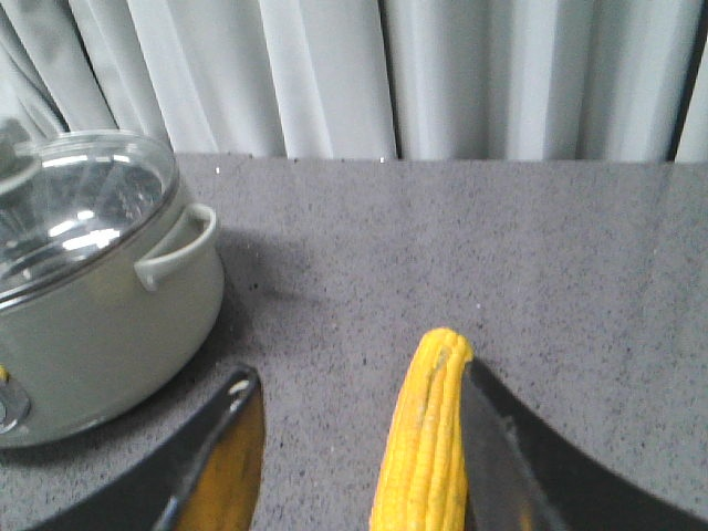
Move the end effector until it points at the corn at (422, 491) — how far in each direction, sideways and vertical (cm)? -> right 3.4 and down 14.1
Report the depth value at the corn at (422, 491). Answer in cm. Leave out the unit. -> 27.9
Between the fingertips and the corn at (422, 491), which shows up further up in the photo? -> the fingertips
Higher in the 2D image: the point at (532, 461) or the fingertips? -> the fingertips
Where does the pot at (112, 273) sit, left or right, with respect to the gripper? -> left
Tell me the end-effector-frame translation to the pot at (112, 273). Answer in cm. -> left 14.9, down 5.9 and forward 21.4
